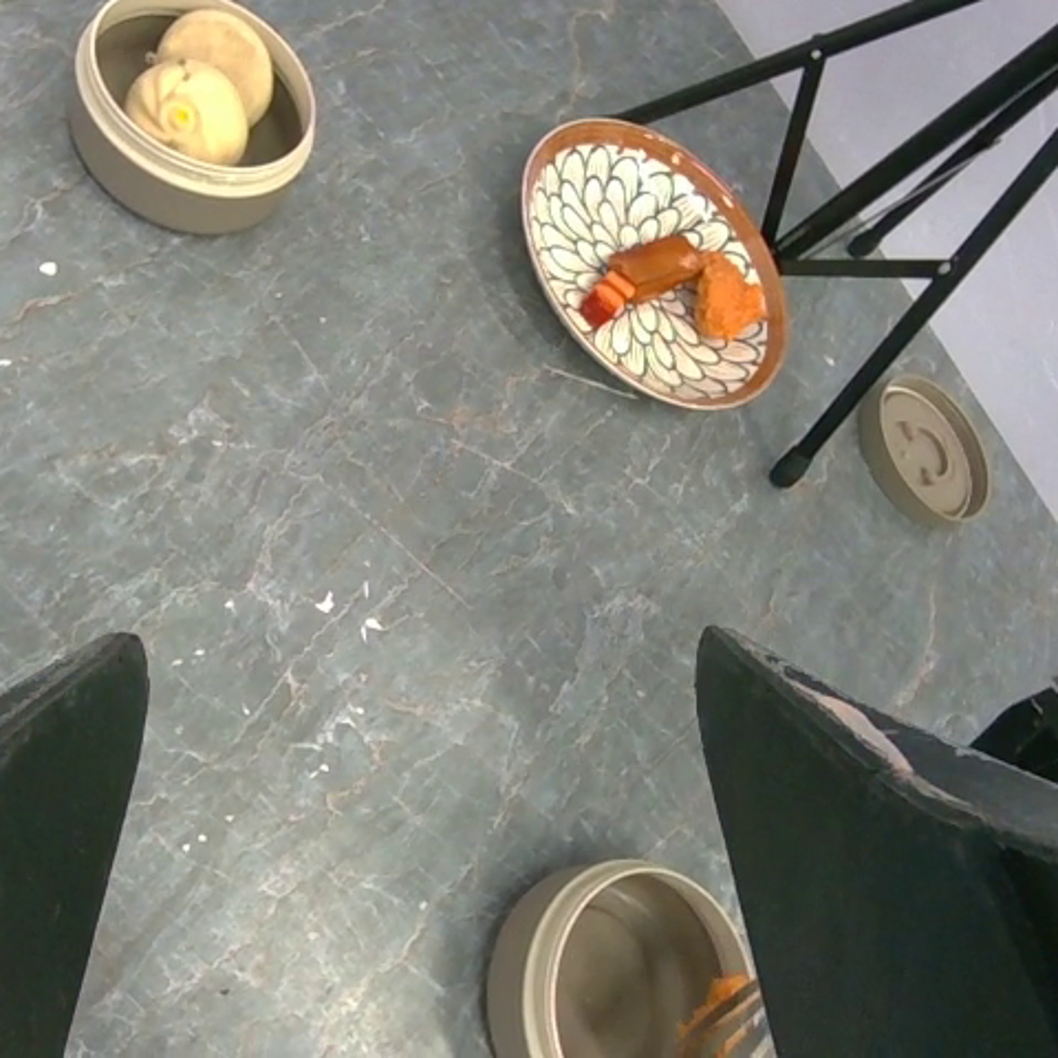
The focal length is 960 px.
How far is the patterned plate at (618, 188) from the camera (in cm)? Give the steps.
Real size ≈ 20.4 cm
Edges: (537, 149), (767, 379)
Apparent size = √((767 - 537)² + (379 - 149)²) = 325 px
Distance = focal length · real size / apparent size = 960 · 20.4 / 325 = 60.3 cm
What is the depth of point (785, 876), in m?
0.11
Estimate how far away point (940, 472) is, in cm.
70.6
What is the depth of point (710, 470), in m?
0.60
